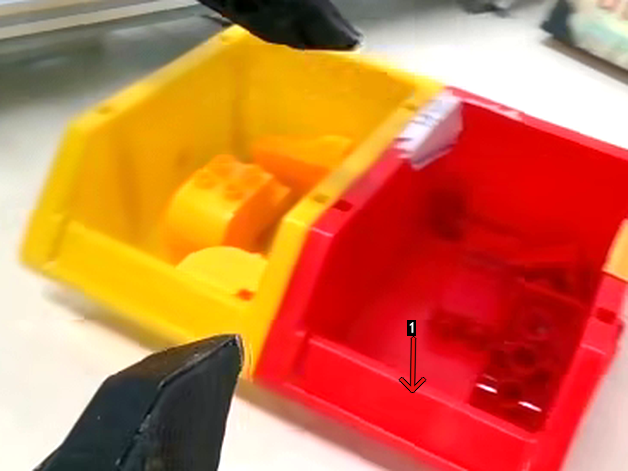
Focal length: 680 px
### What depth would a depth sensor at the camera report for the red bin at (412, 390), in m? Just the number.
0.237

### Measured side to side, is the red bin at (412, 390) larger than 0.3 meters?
no

